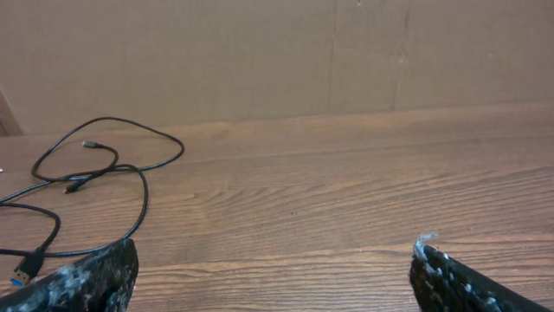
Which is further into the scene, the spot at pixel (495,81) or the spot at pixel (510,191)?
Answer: spot at pixel (495,81)
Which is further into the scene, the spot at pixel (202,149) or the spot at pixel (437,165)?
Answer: spot at pixel (202,149)
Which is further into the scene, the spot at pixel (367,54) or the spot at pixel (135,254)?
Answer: spot at pixel (367,54)
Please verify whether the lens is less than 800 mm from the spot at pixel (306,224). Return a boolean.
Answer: true
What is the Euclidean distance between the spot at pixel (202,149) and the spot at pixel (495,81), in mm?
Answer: 648
